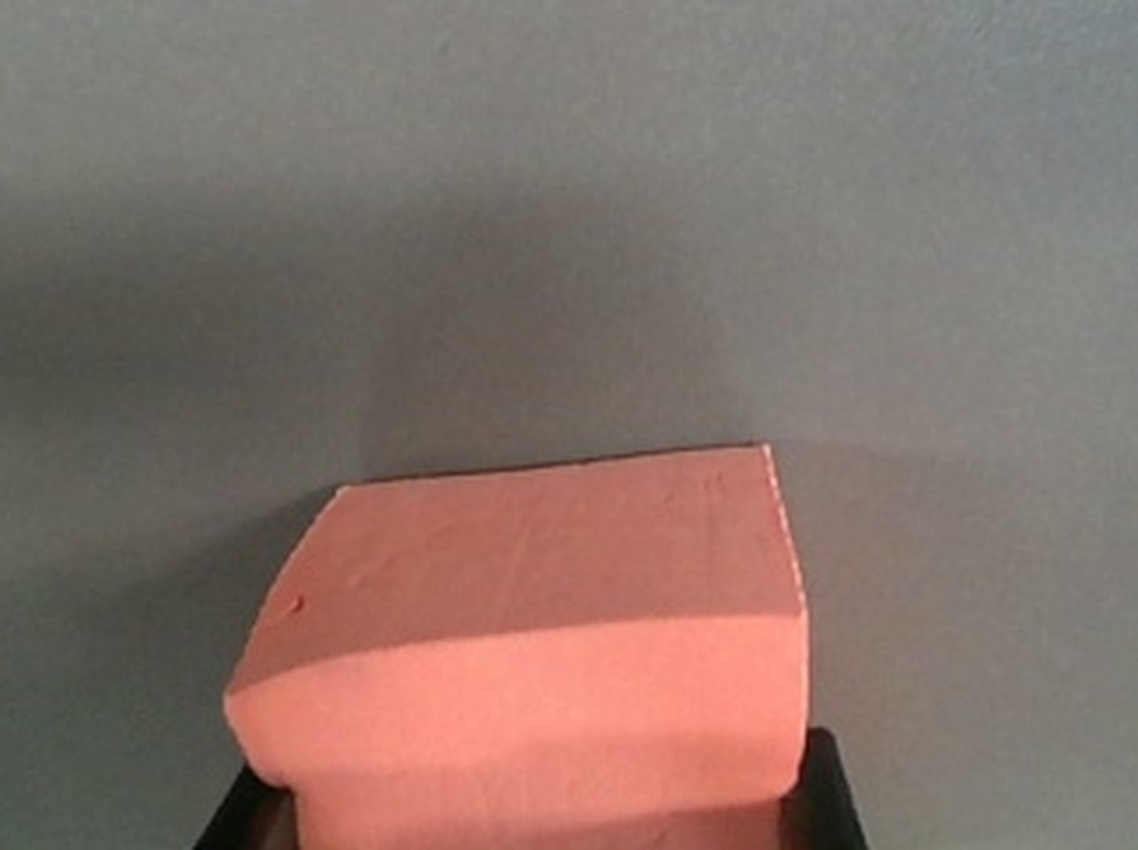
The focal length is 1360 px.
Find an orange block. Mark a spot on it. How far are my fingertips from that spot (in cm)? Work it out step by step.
Where the fingertips would meet: at (546, 792), depth: about 16.4 cm
Orange block: at (523, 687), depth: about 13.3 cm
Forward = object depth - fingertip depth = 13.3 - 16.4 = -3.1 cm
Right of the fingertips: about 0.0 cm
Down from the fingertips: about -2.2 cm
Straight-line distance = sqrt(forward^2 + right^2 + down^2) = sqrt((-3.1)^2 + 0.0^2 + (-2.2)^2) = 3.8 cm
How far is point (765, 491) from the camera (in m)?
0.171
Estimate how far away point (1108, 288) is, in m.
0.188
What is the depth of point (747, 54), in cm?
18.3
